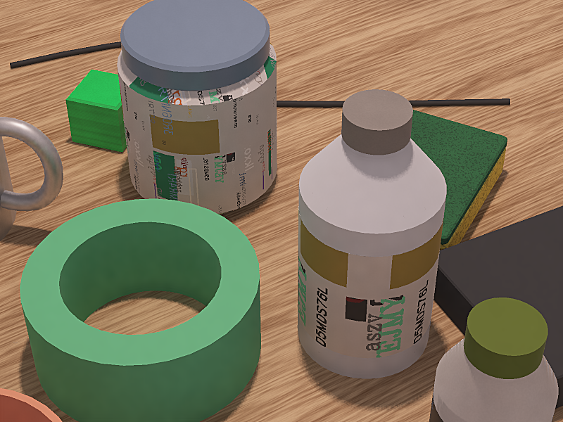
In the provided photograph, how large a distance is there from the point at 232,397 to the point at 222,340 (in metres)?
0.04

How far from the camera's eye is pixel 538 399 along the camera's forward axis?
1.369 ft

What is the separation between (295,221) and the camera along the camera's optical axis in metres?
0.62

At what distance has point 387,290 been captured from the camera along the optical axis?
493 millimetres

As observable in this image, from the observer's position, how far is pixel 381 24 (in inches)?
30.63

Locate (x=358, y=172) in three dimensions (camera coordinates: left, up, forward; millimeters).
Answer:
(-33, 16, 469)

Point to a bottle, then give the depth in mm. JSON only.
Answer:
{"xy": [369, 242], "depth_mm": 473}

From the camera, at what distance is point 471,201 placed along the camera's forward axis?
59.6cm

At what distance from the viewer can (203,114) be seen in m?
0.57

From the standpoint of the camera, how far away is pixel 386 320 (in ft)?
1.66

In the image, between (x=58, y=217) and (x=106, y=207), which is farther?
(x=58, y=217)

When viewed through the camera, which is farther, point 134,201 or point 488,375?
point 134,201

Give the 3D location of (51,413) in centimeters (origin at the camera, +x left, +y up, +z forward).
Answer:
(8.6, -7.6, 41.3)

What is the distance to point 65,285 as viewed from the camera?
20.75 inches

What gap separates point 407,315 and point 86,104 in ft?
0.82

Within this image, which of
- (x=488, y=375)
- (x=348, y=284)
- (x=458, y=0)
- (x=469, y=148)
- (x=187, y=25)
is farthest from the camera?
(x=458, y=0)

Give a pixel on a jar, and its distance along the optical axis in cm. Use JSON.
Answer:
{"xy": [199, 102], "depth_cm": 56.5}

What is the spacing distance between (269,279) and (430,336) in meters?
0.09

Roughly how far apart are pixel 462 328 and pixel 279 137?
0.19 meters
